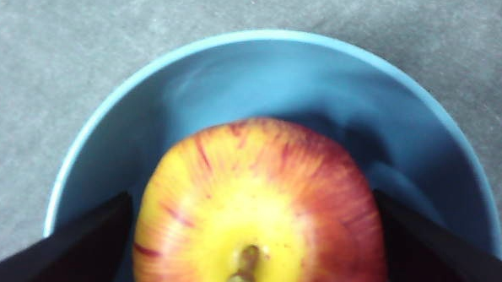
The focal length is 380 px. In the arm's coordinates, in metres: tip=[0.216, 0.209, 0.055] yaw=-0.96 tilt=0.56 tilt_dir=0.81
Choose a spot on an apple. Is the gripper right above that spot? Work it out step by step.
Apple: at (256, 223)
Where the gripper would land: (253, 203)
Error right in the picture: about 0.003 m
Error up in the picture: about -0.003 m
Picture right, in the arm's axes = (cos(yaw), sin(yaw)) = (cos(-0.96), sin(-0.96)) = (0.574, -0.819)
Picture up, in the arm's axes = (-sin(yaw), cos(yaw)) = (0.819, 0.574)
Move = error right * picture right + error up * picture up = 0.003 * (0.574, -0.819) + (-0.003) * (0.819, 0.574) = (-0.001, -0.004) m
Target = tip + move = (0.216, 0.209) + (-0.001, -0.004) = (0.215, 0.205) m
Distance to move = sqrt((-0.001)^2 + (-0.004)^2) = 0.004 m
Lined up (within 0.02 m)? 0.004 < 0.02, so yes
